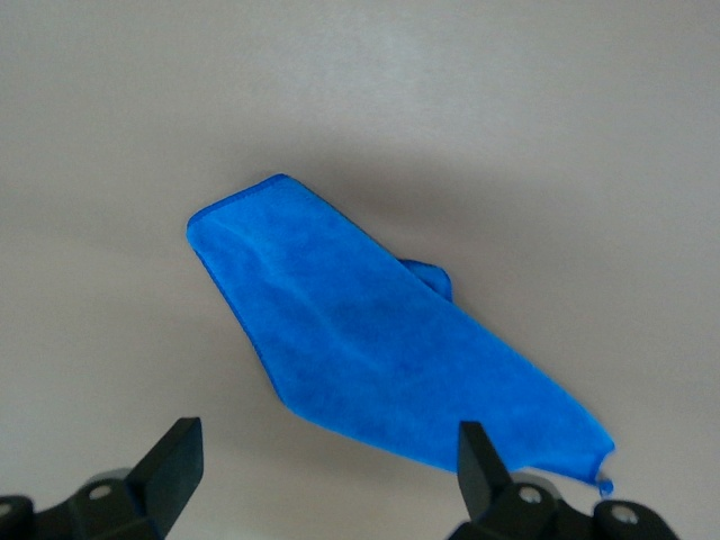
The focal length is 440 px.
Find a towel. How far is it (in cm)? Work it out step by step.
Location: (383, 343)
Edge pixels: (186, 231), (612, 489)
Size in the image = √((612 - 186)² + (489 - 231)²) = 498 px
Physical size ≈ 40.6 cm
Distance = focal length × physical size / size in the image = 440 × 40.6 / 498 = 35.9 cm
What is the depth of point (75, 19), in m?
0.277
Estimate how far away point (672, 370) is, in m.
0.331
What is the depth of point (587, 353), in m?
0.331
